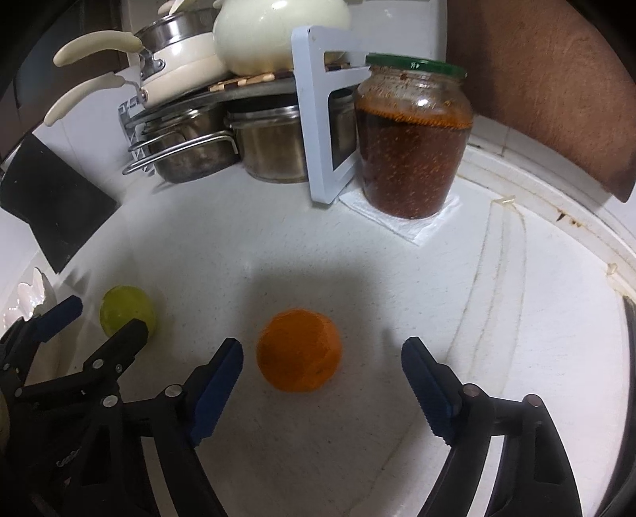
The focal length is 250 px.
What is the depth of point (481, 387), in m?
0.119
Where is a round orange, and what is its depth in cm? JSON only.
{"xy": [299, 350], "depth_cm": 10.8}
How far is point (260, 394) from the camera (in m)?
0.132
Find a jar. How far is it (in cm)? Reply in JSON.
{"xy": [413, 112], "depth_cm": 13.4}
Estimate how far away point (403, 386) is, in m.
0.128
